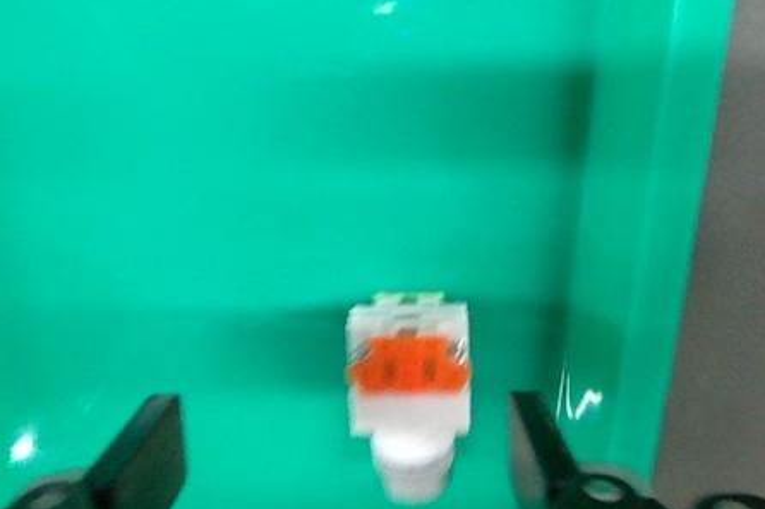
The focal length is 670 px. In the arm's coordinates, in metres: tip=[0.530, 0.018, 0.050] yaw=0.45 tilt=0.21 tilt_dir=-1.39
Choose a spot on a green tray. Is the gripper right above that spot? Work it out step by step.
Green tray: at (206, 67)
Where the gripper would land: (359, 377)
Offset right in the picture ≈ -0.044 m
Offset up in the picture ≈ 0.088 m
Picture right, in the arm's axes = (cos(yaw), sin(yaw)) = (cos(0.45), sin(0.45)) = (0.900, 0.435)
Picture up, in the arm's axes = (-sin(yaw), cos(yaw)) = (-0.435, 0.900)
Move = offset right × picture right + offset up × picture up = -0.044 × (0.900, 0.435) + 0.088 × (-0.435, 0.900) = (-0.078, 0.060) m
Target = tip + move = (0.530, 0.018) + (-0.078, 0.060) = (0.452, 0.078) m
Distance to move = √((-0.078)² + 0.060²) = 0.098 m
Lined up (within 0.02 m)? 0.098 ≥ 0.02, so no
